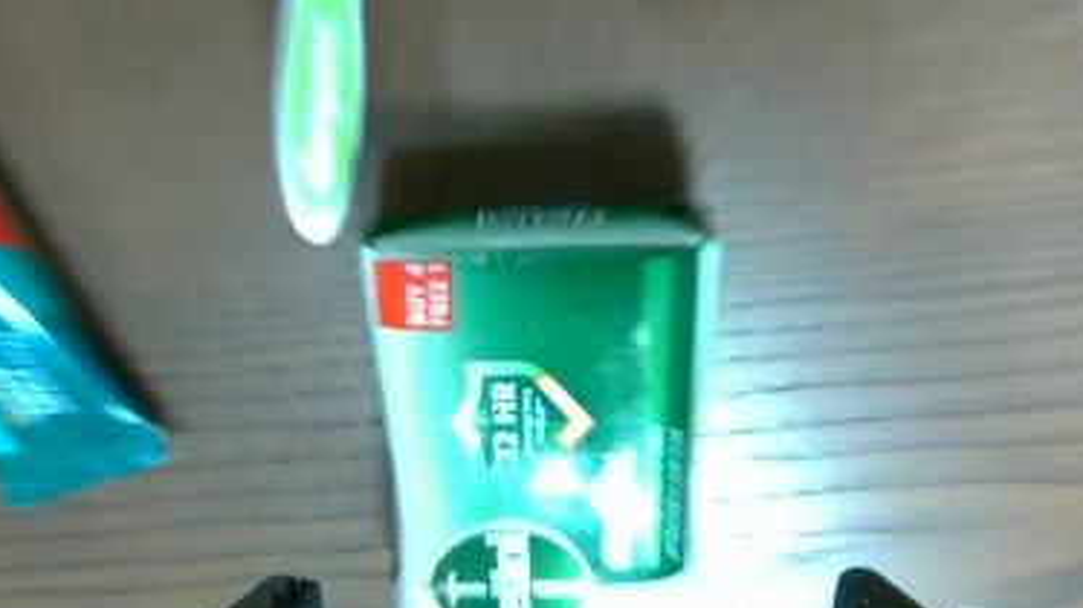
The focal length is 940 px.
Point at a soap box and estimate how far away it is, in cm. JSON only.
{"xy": [534, 302], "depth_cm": 14.1}
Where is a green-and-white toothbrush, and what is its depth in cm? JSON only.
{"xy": [322, 1], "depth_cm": 14.4}
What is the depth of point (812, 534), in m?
0.195
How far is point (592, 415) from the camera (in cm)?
14.7
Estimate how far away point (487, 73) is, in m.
0.157
